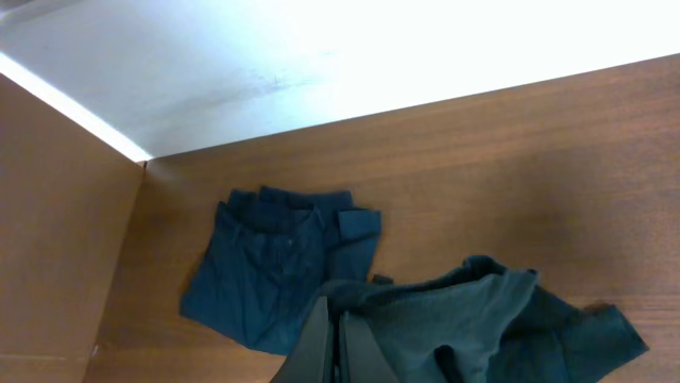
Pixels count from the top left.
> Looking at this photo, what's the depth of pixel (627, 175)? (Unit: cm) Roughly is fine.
51 centimetres.
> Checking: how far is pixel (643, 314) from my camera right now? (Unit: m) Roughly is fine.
0.43 metres.
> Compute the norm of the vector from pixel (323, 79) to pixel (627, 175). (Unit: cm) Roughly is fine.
50 centimetres.
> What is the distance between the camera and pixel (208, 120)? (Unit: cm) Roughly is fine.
71 centimetres.
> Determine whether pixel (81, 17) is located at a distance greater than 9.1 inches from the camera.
Yep.
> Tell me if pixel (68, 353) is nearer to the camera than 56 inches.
Yep.
